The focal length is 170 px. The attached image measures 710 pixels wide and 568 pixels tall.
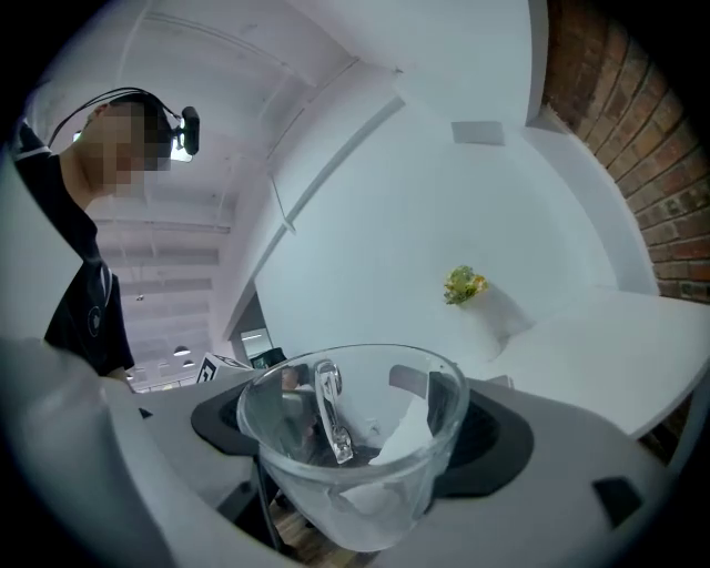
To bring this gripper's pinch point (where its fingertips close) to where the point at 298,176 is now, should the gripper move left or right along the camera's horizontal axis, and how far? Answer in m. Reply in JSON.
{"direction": "left", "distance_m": 0.453}

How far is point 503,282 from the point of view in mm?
538

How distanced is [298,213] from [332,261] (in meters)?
0.568

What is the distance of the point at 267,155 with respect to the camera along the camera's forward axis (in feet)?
4.814

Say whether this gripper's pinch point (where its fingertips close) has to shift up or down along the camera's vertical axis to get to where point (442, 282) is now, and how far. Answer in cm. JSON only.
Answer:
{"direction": "up", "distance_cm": 6.8}

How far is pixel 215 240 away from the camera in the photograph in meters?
2.620

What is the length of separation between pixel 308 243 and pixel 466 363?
3.909ft

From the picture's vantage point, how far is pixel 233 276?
90.33 inches

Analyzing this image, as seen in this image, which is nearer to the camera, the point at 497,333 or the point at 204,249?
the point at 497,333

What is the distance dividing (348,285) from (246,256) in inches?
63.63

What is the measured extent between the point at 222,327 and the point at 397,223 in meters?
4.368

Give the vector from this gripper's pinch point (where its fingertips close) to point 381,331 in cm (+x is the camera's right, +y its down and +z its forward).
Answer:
(14.3, 19.4, 78.2)

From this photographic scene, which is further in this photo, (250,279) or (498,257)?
(250,279)

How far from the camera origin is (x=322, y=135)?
39.78 inches

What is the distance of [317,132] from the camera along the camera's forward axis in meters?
1.038

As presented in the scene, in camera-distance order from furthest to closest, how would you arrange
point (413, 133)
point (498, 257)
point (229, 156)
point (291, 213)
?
point (229, 156) → point (291, 213) → point (413, 133) → point (498, 257)

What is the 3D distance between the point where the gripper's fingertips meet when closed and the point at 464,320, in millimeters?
587

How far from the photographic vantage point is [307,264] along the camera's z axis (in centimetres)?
122.3

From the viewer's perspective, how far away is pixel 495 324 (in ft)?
1.838

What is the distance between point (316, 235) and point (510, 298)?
1165 mm

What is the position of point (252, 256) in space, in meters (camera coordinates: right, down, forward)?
(-1.201, -0.336, 1.749)

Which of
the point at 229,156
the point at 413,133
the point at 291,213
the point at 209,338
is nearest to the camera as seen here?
the point at 413,133

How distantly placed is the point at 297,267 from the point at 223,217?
1.993 metres

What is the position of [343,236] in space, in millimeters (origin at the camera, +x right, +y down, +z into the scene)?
(-78, -302, 1007)

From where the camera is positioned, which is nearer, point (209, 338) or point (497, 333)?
point (497, 333)

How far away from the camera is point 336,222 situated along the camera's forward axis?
1033 millimetres

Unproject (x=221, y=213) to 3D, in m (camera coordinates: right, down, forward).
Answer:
(-2.043, -1.098, 2.023)
